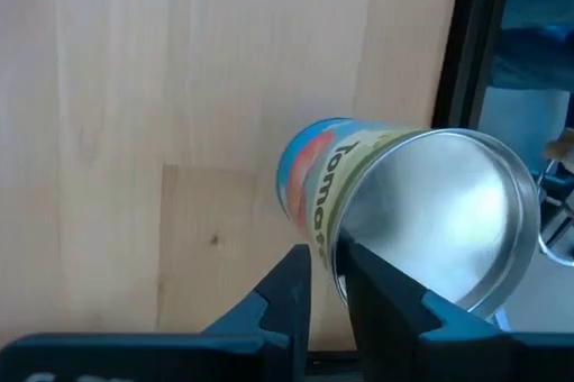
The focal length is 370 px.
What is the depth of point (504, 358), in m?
0.037
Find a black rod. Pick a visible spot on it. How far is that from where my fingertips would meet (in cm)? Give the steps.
Where the fingertips would meet: pixel (323, 259), depth ≈ 11.0 cm
Black rod: pixel (475, 57), depth ≈ 18.5 cm
Forward = object depth - fingertip depth = 18.5 - 11.0 = 7.5 cm
Right of the fingertips ≈ 8.5 cm
Down from the fingertips ≈ -9.0 cm
Straight-line distance = √(forward² + right² + down²) = √(7.5² + 8.5² + (-9.0)²) = 14.5 cm
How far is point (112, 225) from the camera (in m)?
0.183
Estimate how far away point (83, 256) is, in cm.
18.5
